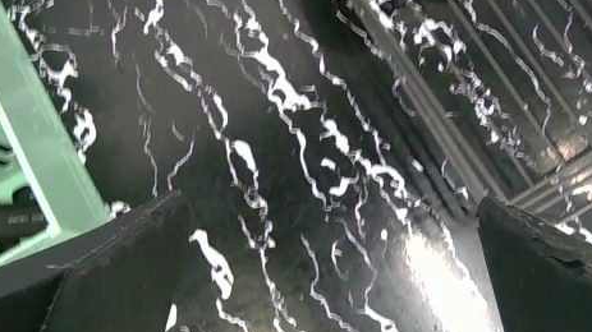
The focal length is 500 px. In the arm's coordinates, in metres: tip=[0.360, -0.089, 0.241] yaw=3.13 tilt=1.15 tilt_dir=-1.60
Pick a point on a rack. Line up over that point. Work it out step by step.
Rack: pixel (532, 97)
Going straight down, the gripper lands at: (325, 251)
Offset right in the image: about 0.167 m
Offset up in the image: about 0.126 m
Image right, in the arm's axes = (cos(yaw), sin(yaw)) = (cos(3.13), sin(3.13)) = (-1.000, 0.012)
Image up, in the arm's axes = (-sin(yaw), cos(yaw)) = (-0.012, -1.000)
Move = offset right * image right + offset up * image up = 0.167 * (-1.000, 0.012) + 0.126 * (-0.012, -1.000) = (-0.169, -0.124) m
New position = tip + move = (0.360, -0.089) + (-0.169, -0.124) = (0.191, -0.213) m
Length of the move = sqrt((-0.169)^2 + (-0.124)^2) = 0.210 m
Lined up to begin with (within 0.02 m)? 0.210 >= 0.02, so no
